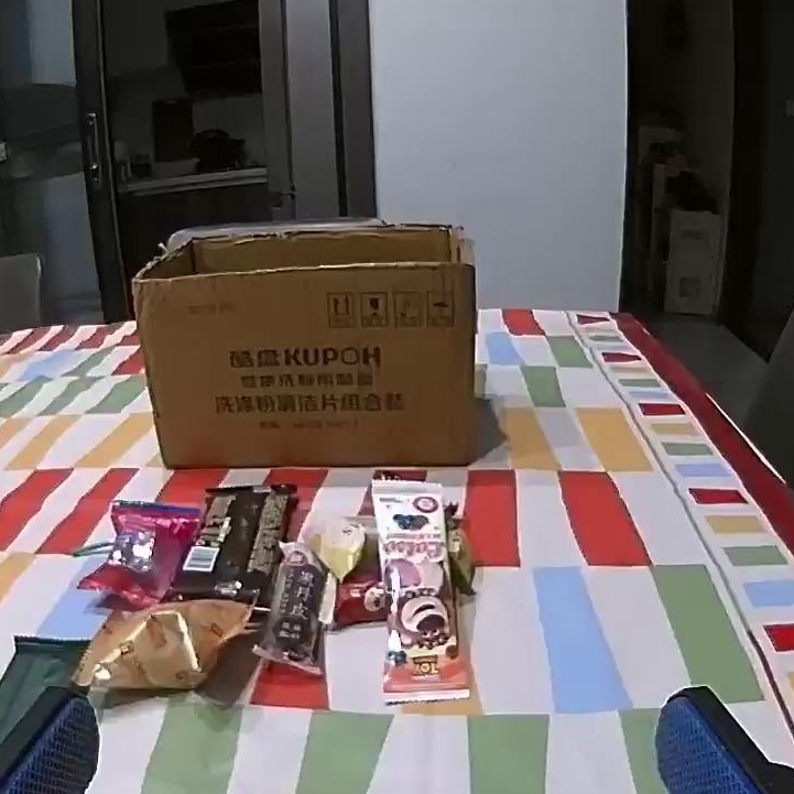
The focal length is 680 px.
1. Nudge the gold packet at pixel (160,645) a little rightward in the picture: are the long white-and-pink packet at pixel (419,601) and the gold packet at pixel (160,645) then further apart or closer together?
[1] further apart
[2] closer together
2
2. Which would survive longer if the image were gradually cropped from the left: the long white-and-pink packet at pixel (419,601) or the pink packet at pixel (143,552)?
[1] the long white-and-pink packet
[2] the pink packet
1
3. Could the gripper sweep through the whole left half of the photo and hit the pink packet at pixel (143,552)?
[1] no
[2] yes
2
